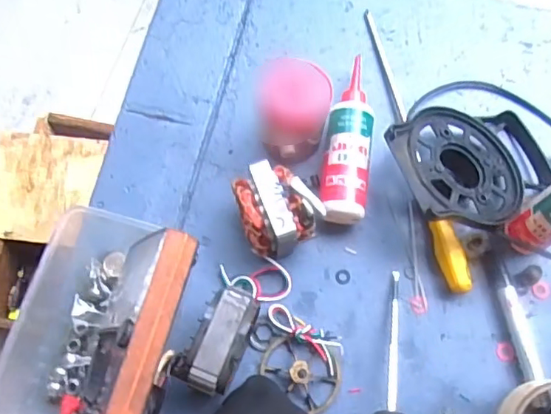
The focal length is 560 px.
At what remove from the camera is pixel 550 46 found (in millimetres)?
585

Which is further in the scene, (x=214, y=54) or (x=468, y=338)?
(x=214, y=54)

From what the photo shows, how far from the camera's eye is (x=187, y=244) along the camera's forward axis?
40.5 centimetres

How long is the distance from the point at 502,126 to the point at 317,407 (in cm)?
31.9

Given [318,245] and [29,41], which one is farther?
[29,41]

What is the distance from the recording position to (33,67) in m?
1.304

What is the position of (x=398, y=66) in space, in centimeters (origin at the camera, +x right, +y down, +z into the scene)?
(12.6, -14.4, 57.2)

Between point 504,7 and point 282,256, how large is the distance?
36.5 cm

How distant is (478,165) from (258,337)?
0.253 metres

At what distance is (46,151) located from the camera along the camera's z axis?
43.07 inches

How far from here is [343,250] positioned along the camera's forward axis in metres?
0.515

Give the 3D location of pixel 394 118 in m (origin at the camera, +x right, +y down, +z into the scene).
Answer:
(0.118, -0.087, 0.553)

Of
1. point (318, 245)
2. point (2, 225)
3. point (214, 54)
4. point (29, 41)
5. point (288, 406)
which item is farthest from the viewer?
point (29, 41)

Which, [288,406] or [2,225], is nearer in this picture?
[288,406]

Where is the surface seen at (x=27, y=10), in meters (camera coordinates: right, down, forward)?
(-0.597, -0.472, 1.349)

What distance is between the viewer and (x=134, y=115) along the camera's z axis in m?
0.552

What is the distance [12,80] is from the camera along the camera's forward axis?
4.234 feet

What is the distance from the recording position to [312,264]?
20.12 inches

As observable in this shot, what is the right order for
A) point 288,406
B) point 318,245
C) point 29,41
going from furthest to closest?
1. point 29,41
2. point 318,245
3. point 288,406

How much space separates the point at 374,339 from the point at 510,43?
343mm

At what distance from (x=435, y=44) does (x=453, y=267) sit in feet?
0.799

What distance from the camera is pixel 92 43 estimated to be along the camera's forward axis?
1.317 metres

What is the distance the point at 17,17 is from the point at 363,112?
1.139 m
